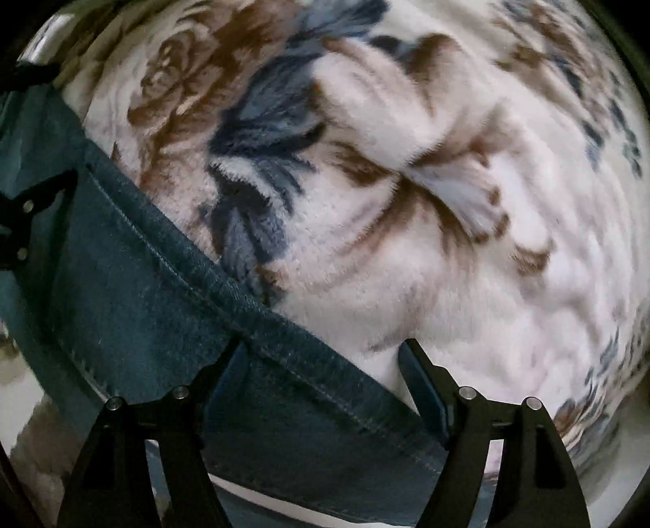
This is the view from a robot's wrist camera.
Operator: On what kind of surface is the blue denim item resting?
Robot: A soft, floral-patterned fabric
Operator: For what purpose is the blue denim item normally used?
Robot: Wearing as clothing
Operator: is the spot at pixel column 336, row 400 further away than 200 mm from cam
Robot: No.
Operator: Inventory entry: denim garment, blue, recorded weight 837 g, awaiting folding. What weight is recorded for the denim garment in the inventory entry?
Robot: 837 g
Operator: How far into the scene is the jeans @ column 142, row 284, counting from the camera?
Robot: About 90 mm.
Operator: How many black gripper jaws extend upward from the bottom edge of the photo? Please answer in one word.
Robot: Two
